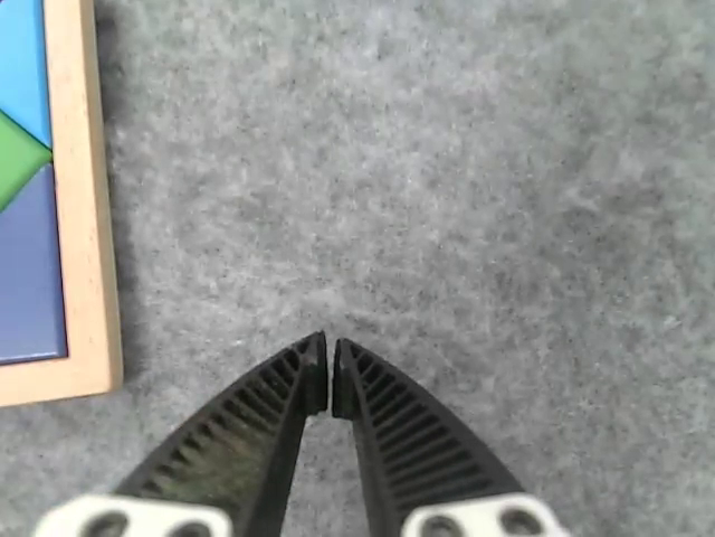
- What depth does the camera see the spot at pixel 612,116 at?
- 14.2 centimeters.
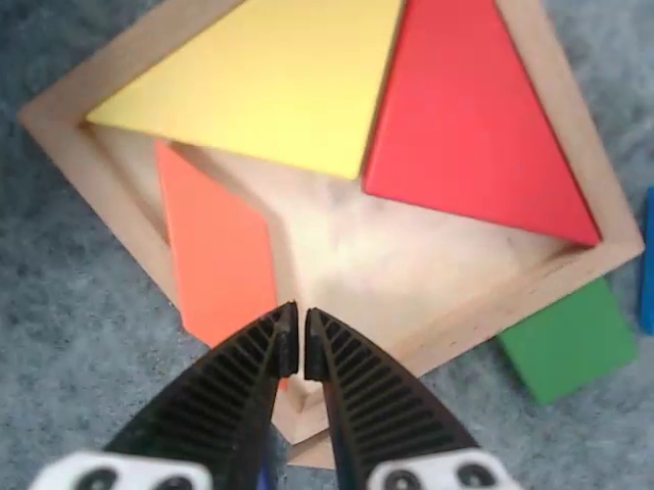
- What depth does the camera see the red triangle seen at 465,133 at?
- 12.2 centimeters.
